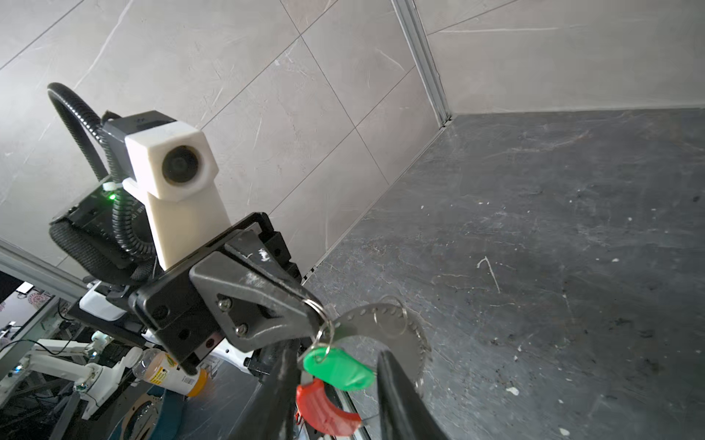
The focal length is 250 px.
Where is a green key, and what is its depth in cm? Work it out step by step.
Position in the image: (340, 367)
Endpoints: (308, 352), (369, 386)
Size in the image = sqrt((369 - 308)^2 + (386 - 352)^2) = 70 px
True size: about 3.5 cm
Depth = focal length * true size / size in the image = 250 * 3.5 / 70 = 12.5 cm
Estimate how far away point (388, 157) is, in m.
0.81
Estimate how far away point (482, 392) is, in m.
0.33
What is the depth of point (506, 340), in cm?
35.0
